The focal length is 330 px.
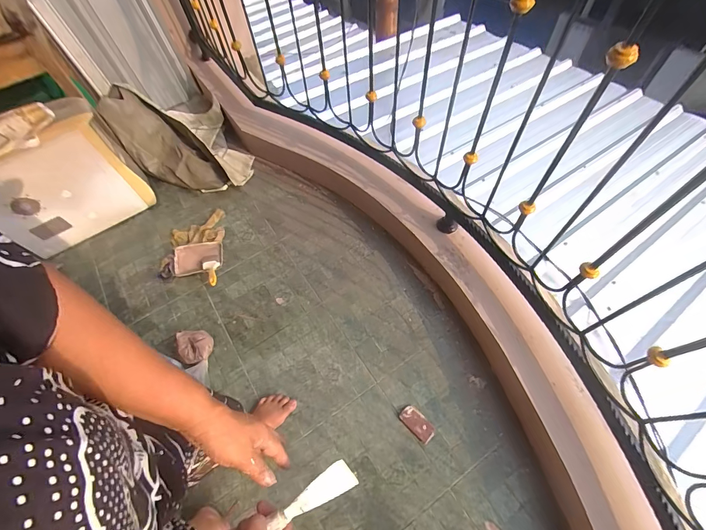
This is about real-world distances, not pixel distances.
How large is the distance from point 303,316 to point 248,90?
0.951 meters

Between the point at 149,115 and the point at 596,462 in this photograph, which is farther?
the point at 149,115

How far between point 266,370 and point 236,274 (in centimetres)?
39.6

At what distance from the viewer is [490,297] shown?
1.047 m

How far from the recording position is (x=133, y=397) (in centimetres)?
33.2

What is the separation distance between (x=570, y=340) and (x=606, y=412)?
6.95 inches

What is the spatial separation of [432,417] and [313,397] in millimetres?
370

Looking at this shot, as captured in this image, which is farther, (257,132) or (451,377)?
(257,132)

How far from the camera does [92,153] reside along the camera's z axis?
1152 millimetres

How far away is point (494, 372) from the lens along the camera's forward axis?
3.443 feet

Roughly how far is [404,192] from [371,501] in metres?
0.965

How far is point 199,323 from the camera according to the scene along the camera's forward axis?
1181 millimetres

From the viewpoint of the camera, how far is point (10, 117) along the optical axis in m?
0.998

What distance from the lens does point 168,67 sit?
1695 mm

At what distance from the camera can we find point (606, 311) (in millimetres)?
1424

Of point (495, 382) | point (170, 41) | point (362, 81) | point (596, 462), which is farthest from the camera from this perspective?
point (362, 81)

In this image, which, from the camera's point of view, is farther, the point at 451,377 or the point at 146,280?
the point at 146,280

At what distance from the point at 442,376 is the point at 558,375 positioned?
31.9 cm

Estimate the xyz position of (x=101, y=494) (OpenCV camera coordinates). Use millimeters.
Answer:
(-158, 144, 208)

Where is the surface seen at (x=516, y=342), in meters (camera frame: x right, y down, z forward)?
(0.497, 0.237, 1.014)

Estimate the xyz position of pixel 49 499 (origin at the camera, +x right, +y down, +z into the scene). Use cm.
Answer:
(-16.6, 12.8, 18.2)

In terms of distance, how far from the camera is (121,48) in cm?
174.0

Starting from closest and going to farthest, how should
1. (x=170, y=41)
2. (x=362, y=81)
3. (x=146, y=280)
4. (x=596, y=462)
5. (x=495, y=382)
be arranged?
(x=596, y=462) < (x=495, y=382) < (x=146, y=280) < (x=170, y=41) < (x=362, y=81)
